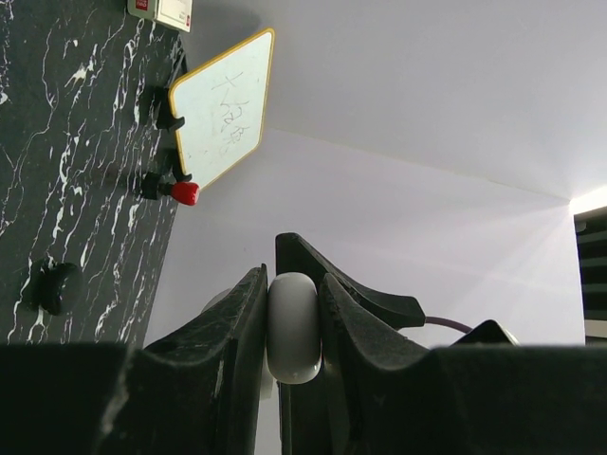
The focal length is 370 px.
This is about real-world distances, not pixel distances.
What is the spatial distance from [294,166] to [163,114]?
39.0 cm

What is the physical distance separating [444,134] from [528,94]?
7.14 inches

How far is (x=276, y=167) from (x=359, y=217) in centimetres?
22.7

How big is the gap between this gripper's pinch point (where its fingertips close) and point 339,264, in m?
0.690

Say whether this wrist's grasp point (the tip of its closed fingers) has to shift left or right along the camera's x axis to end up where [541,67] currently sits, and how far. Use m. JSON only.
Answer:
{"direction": "right", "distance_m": 0.374}

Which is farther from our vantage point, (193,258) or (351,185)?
(351,185)

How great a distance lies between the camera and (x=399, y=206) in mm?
883

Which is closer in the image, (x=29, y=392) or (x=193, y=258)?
(x=29, y=392)

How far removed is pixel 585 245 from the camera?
2229 mm

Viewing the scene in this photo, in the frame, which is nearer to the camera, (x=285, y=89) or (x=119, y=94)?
(x=119, y=94)

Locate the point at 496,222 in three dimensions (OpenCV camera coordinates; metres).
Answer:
(0.488, -0.019, 0.900)

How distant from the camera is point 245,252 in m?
0.813

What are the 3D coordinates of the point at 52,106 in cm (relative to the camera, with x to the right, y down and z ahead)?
(-19.7, -10.0, 29.6)

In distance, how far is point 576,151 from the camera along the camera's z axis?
74.3 centimetres

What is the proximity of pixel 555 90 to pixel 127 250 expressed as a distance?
713 mm

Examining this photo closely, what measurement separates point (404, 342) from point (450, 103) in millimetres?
704

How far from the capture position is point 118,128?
422 millimetres

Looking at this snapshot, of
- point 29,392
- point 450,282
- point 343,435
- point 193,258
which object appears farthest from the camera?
point 450,282

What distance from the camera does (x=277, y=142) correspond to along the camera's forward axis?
2.904 ft

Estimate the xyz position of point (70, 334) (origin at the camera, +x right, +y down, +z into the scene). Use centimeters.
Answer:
(-24.8, 11.4, 40.3)

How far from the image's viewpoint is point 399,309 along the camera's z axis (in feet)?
0.815

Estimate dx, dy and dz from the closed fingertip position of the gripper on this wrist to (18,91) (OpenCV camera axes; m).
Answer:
(-0.192, -0.115, 0.106)

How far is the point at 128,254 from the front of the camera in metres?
0.536

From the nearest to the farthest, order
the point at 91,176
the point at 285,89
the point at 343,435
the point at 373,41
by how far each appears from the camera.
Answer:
the point at 343,435, the point at 91,176, the point at 373,41, the point at 285,89

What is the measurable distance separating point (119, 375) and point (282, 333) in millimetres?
97

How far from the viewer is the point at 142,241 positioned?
59.0 centimetres

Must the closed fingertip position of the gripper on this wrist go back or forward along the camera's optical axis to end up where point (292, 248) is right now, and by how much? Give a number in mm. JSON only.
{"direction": "forward", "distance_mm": 59}
